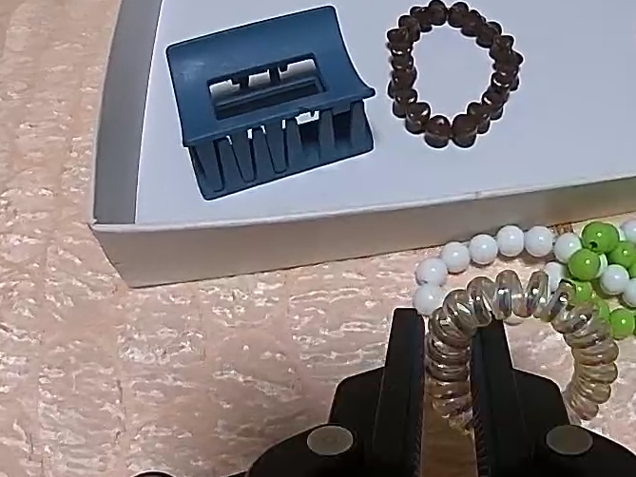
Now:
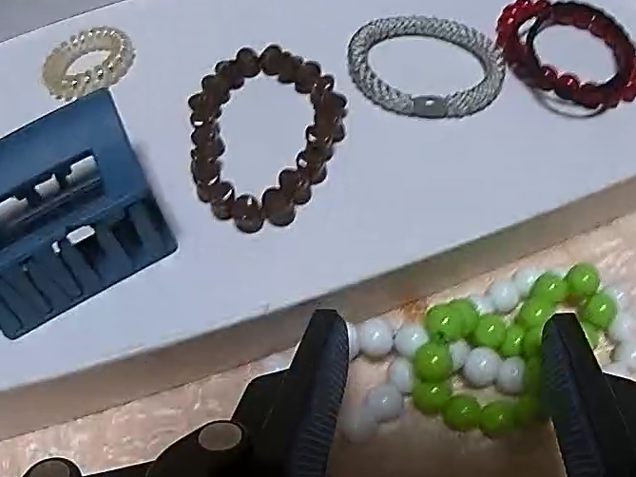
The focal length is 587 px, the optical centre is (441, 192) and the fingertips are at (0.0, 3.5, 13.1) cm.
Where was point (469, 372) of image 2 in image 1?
[604, 282]
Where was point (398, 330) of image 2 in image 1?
[558, 237]
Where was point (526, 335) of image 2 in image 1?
out of view
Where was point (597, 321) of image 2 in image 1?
out of view
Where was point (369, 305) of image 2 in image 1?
[535, 216]
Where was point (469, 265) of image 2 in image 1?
[610, 204]
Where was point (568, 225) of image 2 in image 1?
out of view
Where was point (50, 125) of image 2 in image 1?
[279, 26]
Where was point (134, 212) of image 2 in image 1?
[354, 109]
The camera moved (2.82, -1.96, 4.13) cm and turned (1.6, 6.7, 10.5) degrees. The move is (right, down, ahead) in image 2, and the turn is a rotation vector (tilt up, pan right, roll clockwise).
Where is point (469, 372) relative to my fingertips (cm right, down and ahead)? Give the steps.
Same point in image 1: (604, 282)
Lens distortion: small
Without the rotation = (604, 282) rotated by (-1.6, -6.7, -10.5) degrees = (548, 272)
Parallax in y = 272 - 372 = -100 px
Pixels from centre = 272 - 192 = 80 px
Depth = (focal length * move down - pixels from centre * move ahead) / parallax = (587 * (-1.96) - 80 * 4.13) / (-100) = (-1150.52 - 330.4) / (-100) = -1480.92 / (-100) = 14.8 cm
Right of the camera: about 0.7 cm
Down from the camera: about 4.7 cm
From the fingertips = (right, down, depth) - fingertips = (0.7, 4.7, 14.8) - (0.0, 3.5, 13.1) = (0.7, 1.2, 1.7) cm
Would the fingertips close on that exact spot? maybe
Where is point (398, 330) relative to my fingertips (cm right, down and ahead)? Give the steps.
Same point in image 1: (558, 237)
Lens distortion: small
Without the rotation = (558, 237) rotated by (-1.6, -6.7, -10.5) degrees = (496, 237)
Parallax in x = 496 - 398 = 98 px
Pixels from centre = 496 - 441 = 55 px
Depth = (focal length * move right - pixels from centre * move ahead) / parallax = (587 * 2.82 - 55 * 4.13) / 98 = (1655.34 - 227.15) / 98 = 1428.19 / 98 = 14.6 cm
Right of the camera = (x - centre x) * depth / focal length = (398 - 441) * 14.6 / 587 = -1.1 cm
Down from the camera = (y - centre y) * depth / focal length = (330 - 192) * 14.6 / 587 = 3.4 cm
From the fingertips = (right, down, depth) - fingertips = (-1.1, 3.4, 14.6) - (0.0, 3.5, 13.1) = (-1.1, -0.1, 1.5) cm
Would the fingertips close on that exact spot? maybe
